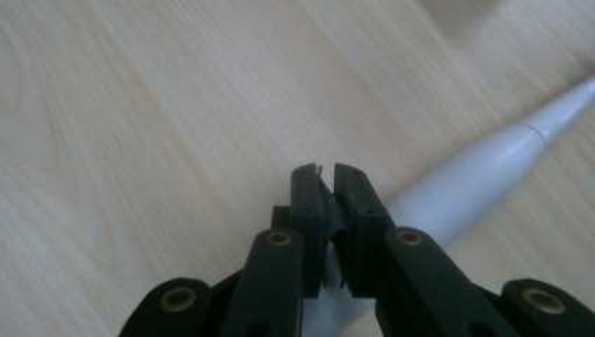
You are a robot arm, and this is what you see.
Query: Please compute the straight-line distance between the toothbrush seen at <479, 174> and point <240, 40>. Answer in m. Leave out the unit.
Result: 0.120
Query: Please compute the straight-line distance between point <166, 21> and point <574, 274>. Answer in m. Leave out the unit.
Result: 0.211
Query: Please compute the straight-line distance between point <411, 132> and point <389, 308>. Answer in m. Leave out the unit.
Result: 0.090
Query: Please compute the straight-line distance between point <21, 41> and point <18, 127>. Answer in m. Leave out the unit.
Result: 0.038
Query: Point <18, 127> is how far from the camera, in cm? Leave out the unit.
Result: 12.1
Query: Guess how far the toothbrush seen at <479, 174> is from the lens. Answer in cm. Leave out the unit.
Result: 12.9
